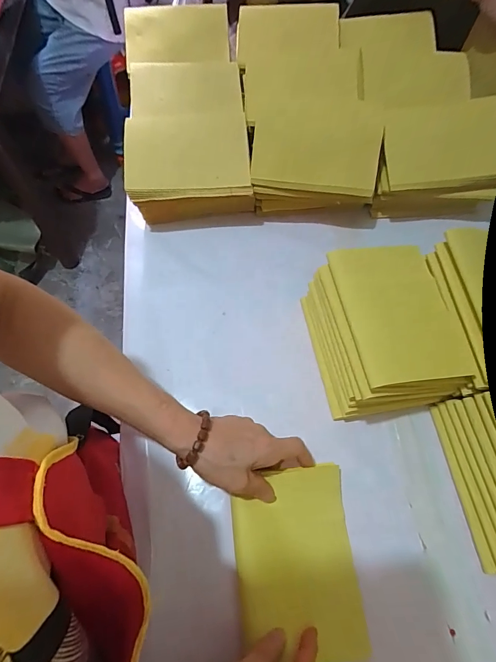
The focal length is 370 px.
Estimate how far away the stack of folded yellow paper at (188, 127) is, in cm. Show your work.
Opposite edges: (167, 9), (193, 220)
Actual span ≈ 32.2 cm
Span in pixels = sqrt((193 - 167)^2 + (220 - 9)^2) = 213 px
Distance = focal length * actual span / span in pixels = 370 * 32.2 / 213 = 55.9 cm
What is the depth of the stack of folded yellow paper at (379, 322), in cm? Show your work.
Opposite edges: (363, 248), (408, 410)
Actual span ≈ 18.8 cm
Span in pixels = sqrt((408 - 363)^2 + (410 - 248)^2) = 168 px
Distance = focal length * actual span / span in pixels = 370 * 18.8 / 168 = 41.4 cm
